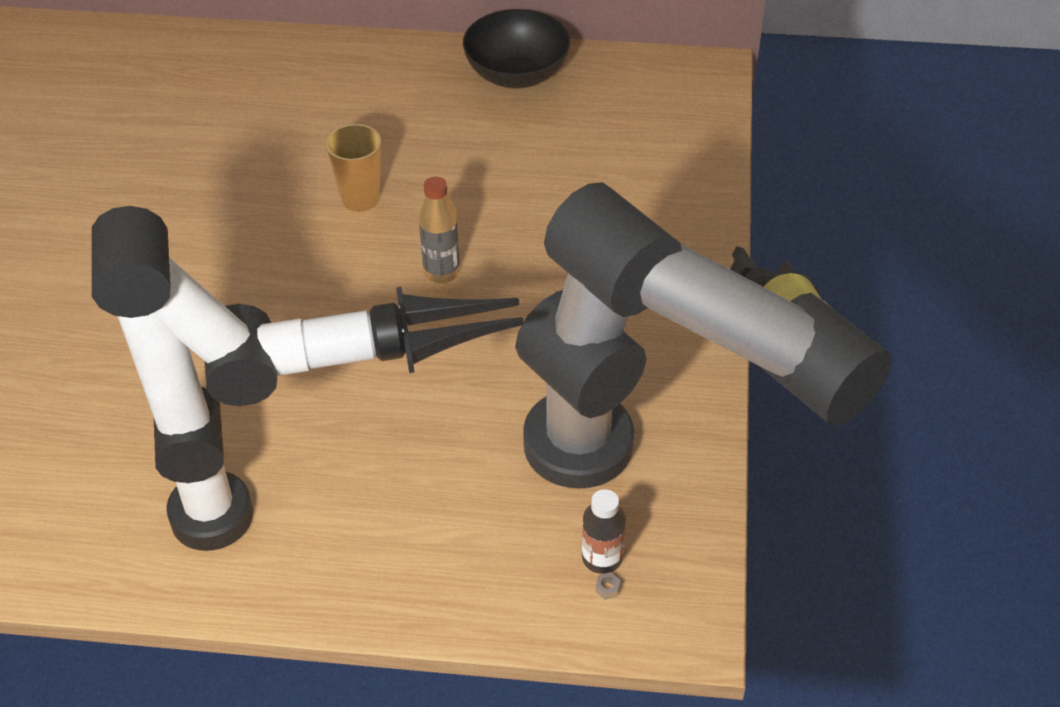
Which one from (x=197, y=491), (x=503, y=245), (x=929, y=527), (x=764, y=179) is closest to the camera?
(x=197, y=491)

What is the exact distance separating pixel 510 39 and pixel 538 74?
14.4cm

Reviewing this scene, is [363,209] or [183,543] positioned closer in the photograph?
[183,543]

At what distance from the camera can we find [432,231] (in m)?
1.962

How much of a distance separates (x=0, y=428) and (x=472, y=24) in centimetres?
94.7

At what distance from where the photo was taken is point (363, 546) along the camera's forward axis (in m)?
1.751

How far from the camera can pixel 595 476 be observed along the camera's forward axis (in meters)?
1.786

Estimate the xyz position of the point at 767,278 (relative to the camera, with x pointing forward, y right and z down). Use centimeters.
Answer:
(176.8, 28.0, -8.9)

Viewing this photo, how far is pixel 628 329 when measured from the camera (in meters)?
1.976

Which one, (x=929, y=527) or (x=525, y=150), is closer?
(x=525, y=150)

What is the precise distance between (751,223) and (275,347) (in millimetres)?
1643

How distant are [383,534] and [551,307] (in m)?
0.338

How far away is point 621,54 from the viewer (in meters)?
2.364

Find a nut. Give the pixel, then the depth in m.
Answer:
[608, 579], 1.710 m

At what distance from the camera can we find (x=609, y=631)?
5.490ft

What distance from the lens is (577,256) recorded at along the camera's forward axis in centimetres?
159.8

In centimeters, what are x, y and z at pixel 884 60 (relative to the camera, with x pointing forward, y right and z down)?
(337.1, 79.8, -66.0)

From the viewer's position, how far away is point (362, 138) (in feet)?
6.902
